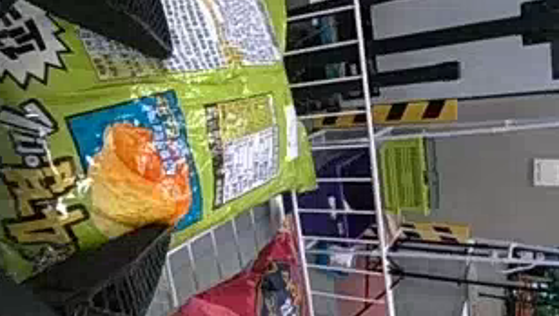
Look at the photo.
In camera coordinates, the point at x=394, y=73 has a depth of 1407 mm.
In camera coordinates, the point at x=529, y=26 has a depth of 927 mm.
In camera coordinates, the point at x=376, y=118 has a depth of 1951 mm.
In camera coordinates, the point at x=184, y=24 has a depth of 201 mm.
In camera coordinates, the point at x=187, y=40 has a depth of 201 mm.
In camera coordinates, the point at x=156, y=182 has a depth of 180 mm.
